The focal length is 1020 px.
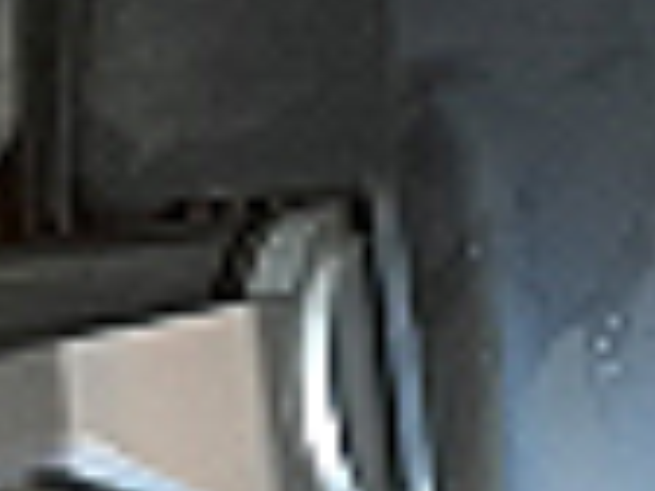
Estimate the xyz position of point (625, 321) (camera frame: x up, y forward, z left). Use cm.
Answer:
(-2.9, 37.9, -11.3)

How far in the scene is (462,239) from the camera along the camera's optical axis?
408 millimetres

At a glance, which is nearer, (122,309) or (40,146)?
(122,309)

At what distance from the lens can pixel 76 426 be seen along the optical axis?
274 millimetres

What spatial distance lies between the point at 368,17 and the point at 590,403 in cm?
19.8

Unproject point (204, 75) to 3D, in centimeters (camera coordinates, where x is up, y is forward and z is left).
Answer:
(8.0, 49.2, 5.6)

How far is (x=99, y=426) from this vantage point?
27.9cm

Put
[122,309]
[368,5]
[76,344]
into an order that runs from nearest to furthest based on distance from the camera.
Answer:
1. [76,344]
2. [122,309]
3. [368,5]

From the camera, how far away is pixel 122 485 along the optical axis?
288 mm

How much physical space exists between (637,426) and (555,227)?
8.1 centimetres

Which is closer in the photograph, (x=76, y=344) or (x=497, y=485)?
(x=76, y=344)

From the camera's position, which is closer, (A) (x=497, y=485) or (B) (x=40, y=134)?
(A) (x=497, y=485)

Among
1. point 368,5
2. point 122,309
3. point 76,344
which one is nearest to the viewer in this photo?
point 76,344

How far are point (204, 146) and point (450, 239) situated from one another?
5.41 inches

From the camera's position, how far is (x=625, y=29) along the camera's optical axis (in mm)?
382

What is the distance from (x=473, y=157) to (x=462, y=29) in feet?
0.176

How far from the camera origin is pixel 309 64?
1.539 feet

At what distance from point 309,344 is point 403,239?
0.293 ft

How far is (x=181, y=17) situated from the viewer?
0.503 metres

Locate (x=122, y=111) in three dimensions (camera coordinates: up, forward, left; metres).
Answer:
(0.065, 0.509, 0.096)

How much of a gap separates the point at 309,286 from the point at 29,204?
0.200 metres

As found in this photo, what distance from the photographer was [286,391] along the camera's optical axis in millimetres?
335

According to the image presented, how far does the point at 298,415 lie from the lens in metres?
0.340
